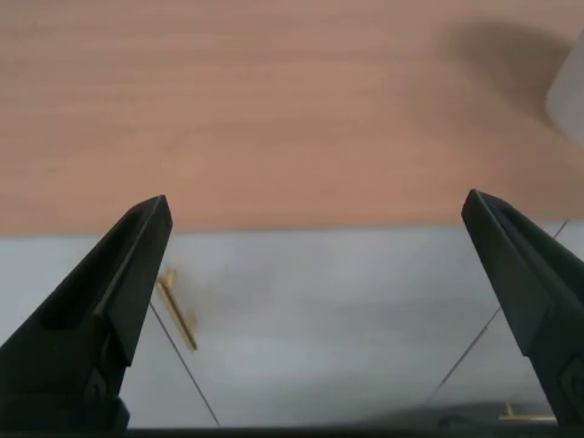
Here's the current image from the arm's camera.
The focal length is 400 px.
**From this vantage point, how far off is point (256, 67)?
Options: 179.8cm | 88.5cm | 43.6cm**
43.6cm

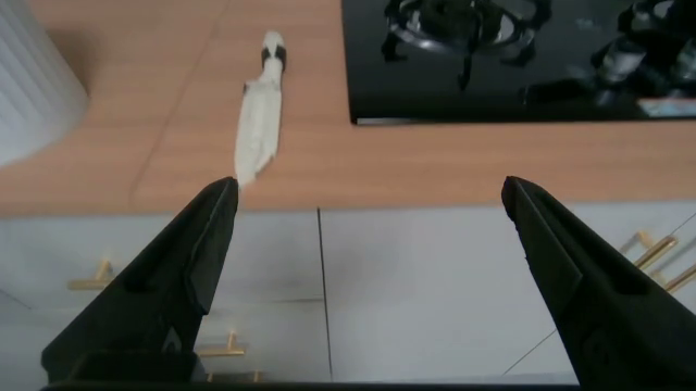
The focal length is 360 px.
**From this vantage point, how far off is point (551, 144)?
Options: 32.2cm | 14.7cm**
32.2cm

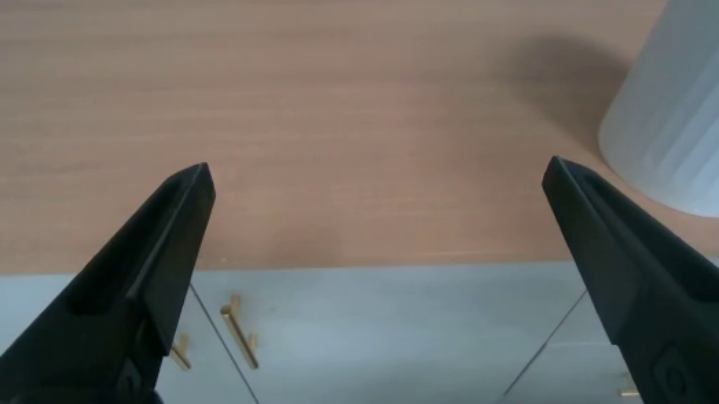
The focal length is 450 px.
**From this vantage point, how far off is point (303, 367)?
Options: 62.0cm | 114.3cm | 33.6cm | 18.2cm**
62.0cm

